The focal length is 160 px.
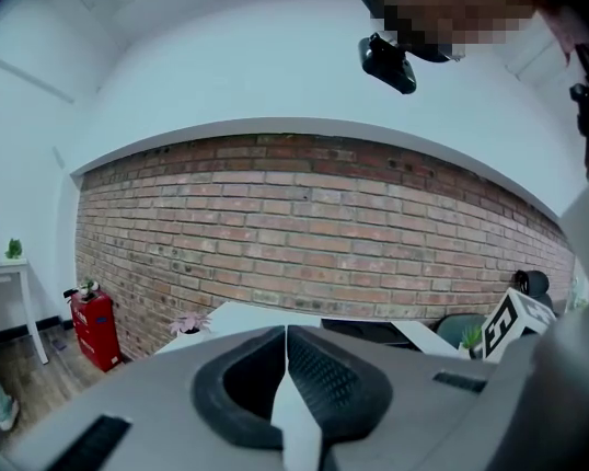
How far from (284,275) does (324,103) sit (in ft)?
2.048

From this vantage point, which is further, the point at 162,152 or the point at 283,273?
the point at 162,152

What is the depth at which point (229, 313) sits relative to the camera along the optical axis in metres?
0.501

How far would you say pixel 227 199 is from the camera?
63.5cm

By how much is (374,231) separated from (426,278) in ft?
0.982

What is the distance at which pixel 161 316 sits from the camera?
63.5 cm

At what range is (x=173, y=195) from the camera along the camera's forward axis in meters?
0.660

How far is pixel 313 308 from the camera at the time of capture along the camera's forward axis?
1.922 feet

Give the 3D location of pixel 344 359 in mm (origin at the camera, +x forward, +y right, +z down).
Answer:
(63, 24, 56)

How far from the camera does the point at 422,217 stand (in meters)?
0.575

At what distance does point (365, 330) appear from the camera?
340 millimetres

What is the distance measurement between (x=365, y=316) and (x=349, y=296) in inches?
4.13

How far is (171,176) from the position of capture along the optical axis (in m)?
0.667

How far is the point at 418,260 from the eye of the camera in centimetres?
56.7

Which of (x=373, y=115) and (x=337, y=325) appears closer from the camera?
(x=337, y=325)

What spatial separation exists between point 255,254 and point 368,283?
44.0cm

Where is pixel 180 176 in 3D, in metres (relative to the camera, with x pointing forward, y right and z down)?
(0.663, -0.534, -0.285)

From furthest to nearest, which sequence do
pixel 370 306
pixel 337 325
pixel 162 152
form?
pixel 162 152
pixel 370 306
pixel 337 325

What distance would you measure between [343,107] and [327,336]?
2.093 feet

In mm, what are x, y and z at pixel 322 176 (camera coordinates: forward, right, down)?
(611, 106, -223)

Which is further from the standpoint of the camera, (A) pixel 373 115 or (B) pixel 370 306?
(B) pixel 370 306

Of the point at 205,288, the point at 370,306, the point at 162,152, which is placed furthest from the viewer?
the point at 162,152

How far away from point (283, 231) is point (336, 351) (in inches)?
21.60
